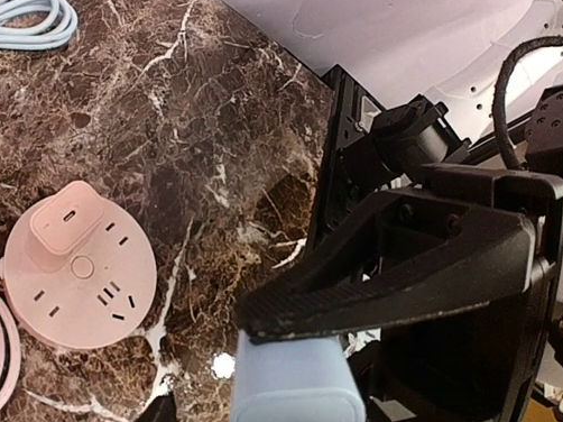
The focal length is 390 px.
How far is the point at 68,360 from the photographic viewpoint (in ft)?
0.679

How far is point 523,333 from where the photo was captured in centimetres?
10.0

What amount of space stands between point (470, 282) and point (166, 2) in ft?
1.439

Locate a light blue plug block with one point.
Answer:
(298, 410)

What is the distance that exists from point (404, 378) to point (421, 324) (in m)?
0.021

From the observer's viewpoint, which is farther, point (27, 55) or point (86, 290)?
point (27, 55)

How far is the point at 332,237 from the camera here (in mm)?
119

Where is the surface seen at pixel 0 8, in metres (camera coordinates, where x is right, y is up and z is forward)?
(-0.222, 0.164, 0.220)

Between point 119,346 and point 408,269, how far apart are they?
0.215 meters

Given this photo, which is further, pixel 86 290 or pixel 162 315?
pixel 162 315

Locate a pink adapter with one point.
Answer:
(64, 225)

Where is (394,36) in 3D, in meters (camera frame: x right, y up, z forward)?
(0.177, 0.267, 0.536)

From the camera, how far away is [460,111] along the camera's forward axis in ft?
1.143

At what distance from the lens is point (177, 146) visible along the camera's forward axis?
329mm

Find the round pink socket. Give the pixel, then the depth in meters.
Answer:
(91,297), 0.208 meters

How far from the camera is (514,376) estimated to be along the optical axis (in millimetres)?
103

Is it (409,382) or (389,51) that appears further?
(389,51)

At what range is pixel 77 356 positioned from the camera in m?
0.212

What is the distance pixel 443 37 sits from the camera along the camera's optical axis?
520 mm

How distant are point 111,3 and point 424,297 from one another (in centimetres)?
40.5
